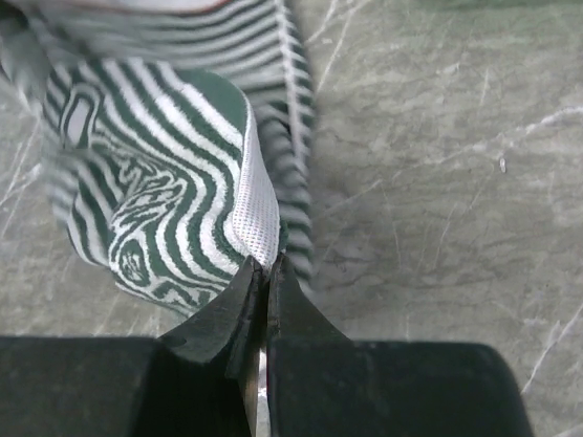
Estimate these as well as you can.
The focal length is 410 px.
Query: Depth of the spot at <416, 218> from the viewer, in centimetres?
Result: 30.2
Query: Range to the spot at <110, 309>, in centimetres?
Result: 37.3
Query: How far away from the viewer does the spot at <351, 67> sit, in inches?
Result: 13.4
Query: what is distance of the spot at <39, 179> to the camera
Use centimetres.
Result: 43.3
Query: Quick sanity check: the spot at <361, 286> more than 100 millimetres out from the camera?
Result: yes
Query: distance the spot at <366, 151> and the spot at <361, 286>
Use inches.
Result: 4.1
